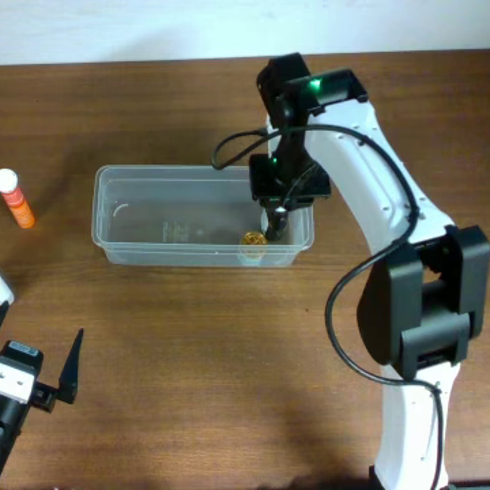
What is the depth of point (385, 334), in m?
0.547
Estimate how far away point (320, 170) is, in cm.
81.6
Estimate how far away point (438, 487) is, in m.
0.668
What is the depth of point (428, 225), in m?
0.533
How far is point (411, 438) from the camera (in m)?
0.620
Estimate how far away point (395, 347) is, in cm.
54.3
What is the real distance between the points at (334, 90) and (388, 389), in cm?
30.7
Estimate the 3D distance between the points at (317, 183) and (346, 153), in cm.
21.7
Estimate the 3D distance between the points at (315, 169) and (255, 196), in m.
0.087
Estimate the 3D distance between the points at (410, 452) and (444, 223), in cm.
24.9
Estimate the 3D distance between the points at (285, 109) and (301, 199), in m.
0.198
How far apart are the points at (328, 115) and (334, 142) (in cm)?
3.1
